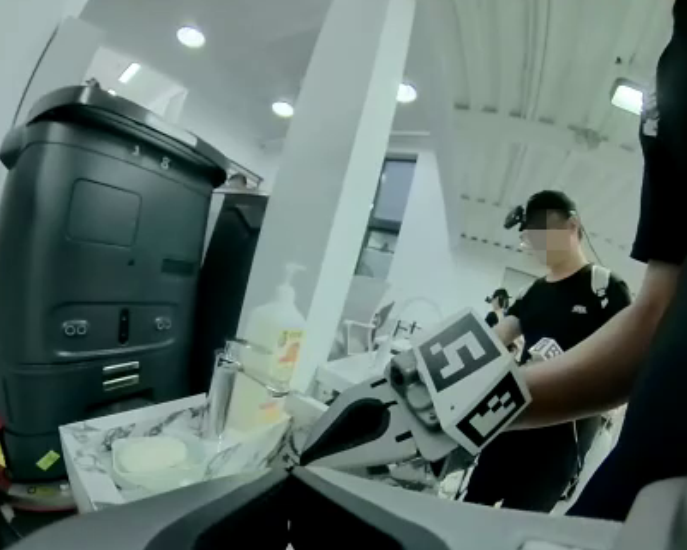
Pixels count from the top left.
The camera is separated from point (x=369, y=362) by 1.05 meters.
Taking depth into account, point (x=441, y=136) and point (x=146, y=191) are 2.65 meters apart.
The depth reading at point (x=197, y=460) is 0.27 meters.
